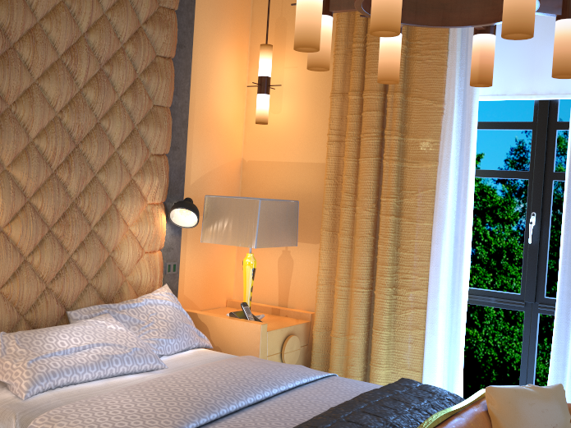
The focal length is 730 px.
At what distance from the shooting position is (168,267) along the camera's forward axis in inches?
178

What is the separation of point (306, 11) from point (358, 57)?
223 cm

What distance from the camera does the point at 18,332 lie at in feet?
11.1

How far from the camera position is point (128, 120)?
13.4 feet

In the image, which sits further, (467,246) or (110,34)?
(467,246)

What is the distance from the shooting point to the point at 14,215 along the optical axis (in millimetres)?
3501

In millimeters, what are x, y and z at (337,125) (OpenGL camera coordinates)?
(328, 564, -4642)

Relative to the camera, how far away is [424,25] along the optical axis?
2.80m

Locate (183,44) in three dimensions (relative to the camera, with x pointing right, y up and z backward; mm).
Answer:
(-635, 1054, -4511)

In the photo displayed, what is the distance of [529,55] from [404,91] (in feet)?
2.54

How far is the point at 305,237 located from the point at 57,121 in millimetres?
1939

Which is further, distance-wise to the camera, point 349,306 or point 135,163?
point 349,306

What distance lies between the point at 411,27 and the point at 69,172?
2204 mm

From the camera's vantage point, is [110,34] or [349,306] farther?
[349,306]

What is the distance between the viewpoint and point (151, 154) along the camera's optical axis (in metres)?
4.31

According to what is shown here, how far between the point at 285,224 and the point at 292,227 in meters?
0.10

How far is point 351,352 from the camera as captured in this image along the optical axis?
14.9ft

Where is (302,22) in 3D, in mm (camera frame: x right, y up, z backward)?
(56, 623, -2370)

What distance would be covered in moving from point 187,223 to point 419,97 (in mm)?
1605

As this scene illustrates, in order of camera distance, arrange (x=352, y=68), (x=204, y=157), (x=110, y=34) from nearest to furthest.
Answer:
(x=110, y=34) → (x=352, y=68) → (x=204, y=157)

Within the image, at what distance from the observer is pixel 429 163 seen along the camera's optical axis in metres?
4.35

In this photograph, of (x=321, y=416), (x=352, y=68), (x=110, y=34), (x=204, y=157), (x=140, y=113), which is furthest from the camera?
(x=204, y=157)

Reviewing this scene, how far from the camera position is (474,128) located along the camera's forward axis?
430 cm
